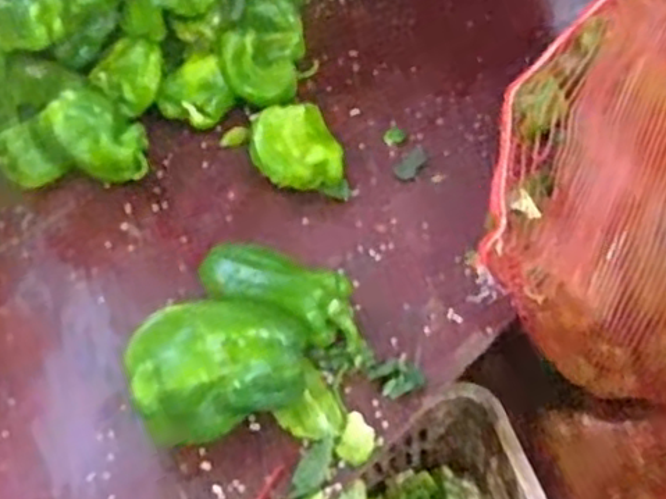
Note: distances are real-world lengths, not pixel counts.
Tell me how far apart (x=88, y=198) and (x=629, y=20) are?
636mm

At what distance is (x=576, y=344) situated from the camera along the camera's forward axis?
2.440 ft

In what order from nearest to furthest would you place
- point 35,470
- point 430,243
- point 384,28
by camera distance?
1. point 35,470
2. point 430,243
3. point 384,28

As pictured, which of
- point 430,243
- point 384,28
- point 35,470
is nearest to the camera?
point 35,470

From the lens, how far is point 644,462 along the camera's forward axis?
33.75 inches

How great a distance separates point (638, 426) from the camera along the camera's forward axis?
85.3 cm

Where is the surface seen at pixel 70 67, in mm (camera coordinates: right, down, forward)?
(-336, -237, 1072)

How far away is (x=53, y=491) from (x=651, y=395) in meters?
0.52

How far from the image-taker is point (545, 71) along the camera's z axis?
0.85 metres

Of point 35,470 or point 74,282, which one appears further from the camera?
point 74,282

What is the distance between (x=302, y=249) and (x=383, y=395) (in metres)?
0.20

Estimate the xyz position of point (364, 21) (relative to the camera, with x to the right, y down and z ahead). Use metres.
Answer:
(0.047, -0.334, 1.181)

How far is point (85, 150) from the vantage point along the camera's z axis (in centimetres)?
95.0

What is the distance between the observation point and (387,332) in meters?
0.82

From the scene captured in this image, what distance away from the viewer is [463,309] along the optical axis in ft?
2.69

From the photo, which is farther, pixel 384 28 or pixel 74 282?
pixel 384 28

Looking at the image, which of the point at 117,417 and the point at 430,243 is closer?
the point at 117,417

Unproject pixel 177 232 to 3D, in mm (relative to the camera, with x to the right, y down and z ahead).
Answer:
(-167, -22, 921)

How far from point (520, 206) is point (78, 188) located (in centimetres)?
50.8

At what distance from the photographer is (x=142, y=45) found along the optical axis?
101.8 cm

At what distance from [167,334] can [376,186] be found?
33.0cm

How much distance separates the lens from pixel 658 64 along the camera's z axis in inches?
32.22

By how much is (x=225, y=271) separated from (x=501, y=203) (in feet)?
0.90
